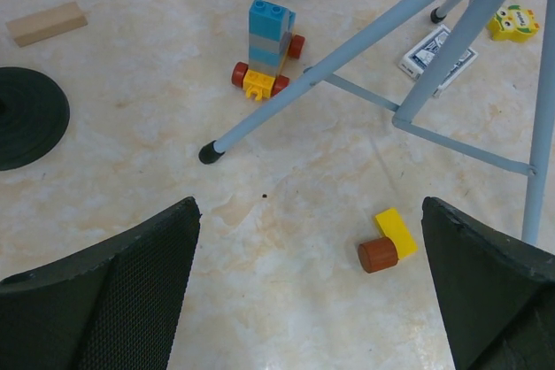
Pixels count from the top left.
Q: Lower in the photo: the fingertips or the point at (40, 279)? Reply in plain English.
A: In the photo, the point at (40, 279) appears lower than the fingertips.
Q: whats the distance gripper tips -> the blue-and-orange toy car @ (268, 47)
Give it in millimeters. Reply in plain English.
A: The separation between the fingertips and the blue-and-orange toy car @ (268, 47) measures 269 mm.
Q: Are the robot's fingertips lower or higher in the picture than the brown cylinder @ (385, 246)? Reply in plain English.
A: The robot's fingertips are higher in the picture.
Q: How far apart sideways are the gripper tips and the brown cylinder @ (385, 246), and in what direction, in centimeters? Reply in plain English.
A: The sideways correction needed to align the end effector with the brown cylinder @ (385, 246) is 7.2 cm to the right.
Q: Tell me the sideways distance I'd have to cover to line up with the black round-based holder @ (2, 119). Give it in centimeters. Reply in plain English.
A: The arm's lateral step to align the jaws with the black round-based holder @ (2, 119) is 29.7 cm to the left.
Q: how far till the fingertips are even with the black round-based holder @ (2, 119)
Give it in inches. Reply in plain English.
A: Moving straight along its axis, the tool tip reaches the level of the black round-based holder @ (2, 119) after 7.1 in.
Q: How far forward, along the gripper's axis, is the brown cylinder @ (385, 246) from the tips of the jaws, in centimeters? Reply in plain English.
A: To be level with the brown cylinder @ (385, 246), the gripper must still advance 9.1 cm.
